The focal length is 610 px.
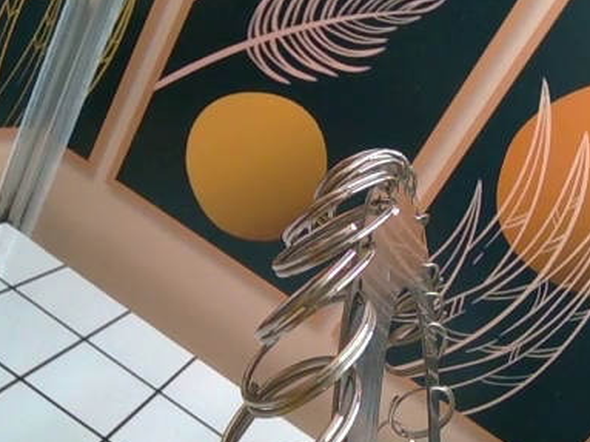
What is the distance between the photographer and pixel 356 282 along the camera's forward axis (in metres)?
0.09

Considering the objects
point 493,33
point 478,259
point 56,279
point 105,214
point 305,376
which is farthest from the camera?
point 105,214

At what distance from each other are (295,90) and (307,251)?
2.073 feet

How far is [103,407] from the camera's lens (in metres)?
0.59

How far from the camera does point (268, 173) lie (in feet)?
2.41

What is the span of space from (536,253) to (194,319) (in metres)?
0.43

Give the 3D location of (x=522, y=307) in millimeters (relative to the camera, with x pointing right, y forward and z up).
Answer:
(258, 672, -97)

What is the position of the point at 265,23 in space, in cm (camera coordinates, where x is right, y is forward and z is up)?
(-3.2, 70.2, 21.7)

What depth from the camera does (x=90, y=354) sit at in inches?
25.65

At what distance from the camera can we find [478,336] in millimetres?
693

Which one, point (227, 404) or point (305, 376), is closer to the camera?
point (305, 376)

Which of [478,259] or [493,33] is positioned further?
[478,259]

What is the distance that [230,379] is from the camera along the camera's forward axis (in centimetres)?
76.9

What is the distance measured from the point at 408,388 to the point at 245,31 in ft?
1.52

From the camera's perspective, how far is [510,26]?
62.6 cm

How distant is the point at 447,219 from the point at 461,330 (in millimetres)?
133

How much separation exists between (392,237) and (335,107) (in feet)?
2.00

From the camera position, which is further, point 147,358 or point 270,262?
point 270,262

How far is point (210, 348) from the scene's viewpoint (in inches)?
31.07

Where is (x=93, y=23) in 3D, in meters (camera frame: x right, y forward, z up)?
(-0.235, 0.749, 0.229)

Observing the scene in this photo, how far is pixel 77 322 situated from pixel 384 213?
0.65 meters

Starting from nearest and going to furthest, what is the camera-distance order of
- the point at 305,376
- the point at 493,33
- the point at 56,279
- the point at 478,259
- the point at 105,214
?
the point at 305,376
the point at 493,33
the point at 478,259
the point at 56,279
the point at 105,214

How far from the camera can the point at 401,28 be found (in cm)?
65.9
